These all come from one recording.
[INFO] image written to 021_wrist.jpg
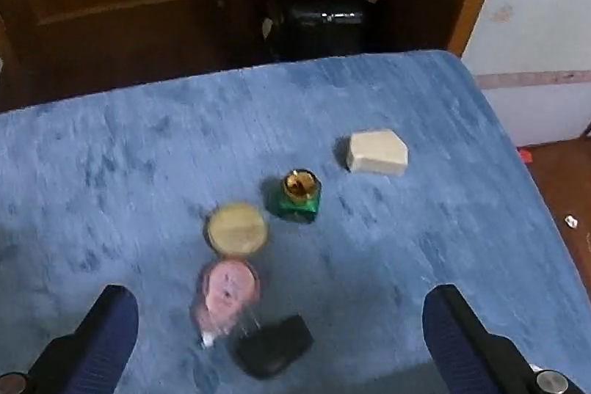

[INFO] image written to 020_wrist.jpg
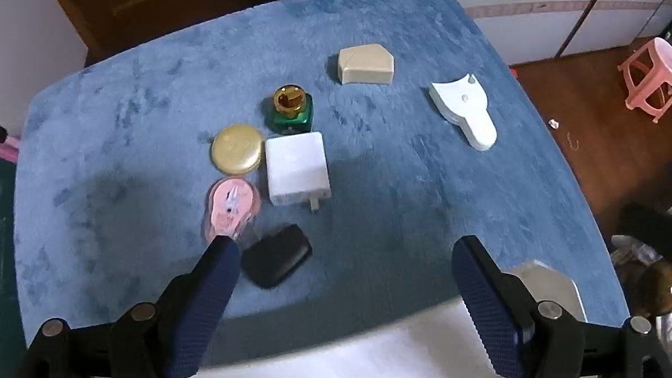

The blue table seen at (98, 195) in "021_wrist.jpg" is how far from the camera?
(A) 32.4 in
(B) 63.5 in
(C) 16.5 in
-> (C) 16.5 in
